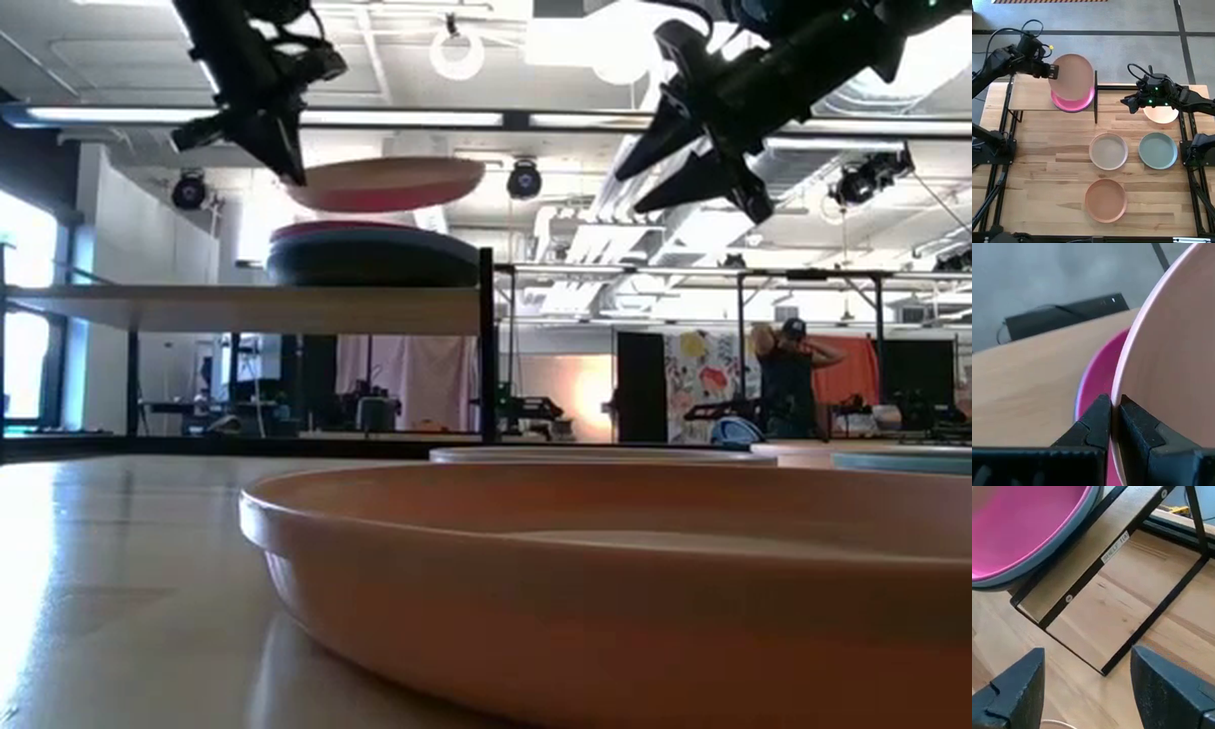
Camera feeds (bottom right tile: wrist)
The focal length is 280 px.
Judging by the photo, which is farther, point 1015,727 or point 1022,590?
point 1022,590

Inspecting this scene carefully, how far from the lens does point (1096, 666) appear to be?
14.50 inches

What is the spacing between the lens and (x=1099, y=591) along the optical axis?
42.8 centimetres

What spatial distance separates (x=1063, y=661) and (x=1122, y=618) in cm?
10.1

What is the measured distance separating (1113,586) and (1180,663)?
0.488ft

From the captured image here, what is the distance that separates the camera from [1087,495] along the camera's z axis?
232 mm

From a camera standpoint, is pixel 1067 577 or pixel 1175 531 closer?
pixel 1067 577

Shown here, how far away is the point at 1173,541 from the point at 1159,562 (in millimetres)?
38

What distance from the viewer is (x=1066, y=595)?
0.816ft

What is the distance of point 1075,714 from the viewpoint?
1.139ft

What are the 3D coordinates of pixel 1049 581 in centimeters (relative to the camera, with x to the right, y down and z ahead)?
(-4.0, -2.4, 25.4)

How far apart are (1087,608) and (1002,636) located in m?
0.158

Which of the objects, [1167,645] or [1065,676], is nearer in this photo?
[1167,645]

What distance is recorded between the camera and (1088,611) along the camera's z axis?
417 mm

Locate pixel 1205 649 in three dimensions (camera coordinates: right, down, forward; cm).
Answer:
(12.3, 4.7, 32.6)

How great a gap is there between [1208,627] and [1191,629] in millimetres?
18

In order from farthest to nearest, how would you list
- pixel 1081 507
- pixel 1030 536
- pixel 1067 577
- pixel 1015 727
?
pixel 1030 536, pixel 1067 577, pixel 1081 507, pixel 1015 727

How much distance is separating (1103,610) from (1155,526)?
0.475 feet

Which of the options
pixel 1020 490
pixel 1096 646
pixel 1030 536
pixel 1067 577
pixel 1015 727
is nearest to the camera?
pixel 1015 727

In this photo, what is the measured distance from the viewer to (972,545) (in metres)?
0.305

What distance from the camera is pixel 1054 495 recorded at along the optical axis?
29.3cm

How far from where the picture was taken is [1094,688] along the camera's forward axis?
354mm

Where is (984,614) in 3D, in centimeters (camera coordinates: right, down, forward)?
(-20.6, 1.4, 51.0)
